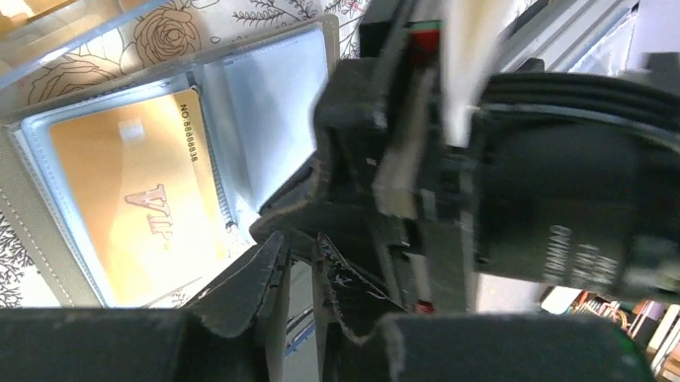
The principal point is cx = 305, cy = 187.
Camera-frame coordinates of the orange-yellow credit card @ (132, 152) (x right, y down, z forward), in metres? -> (-0.065, -0.013, 0.160)
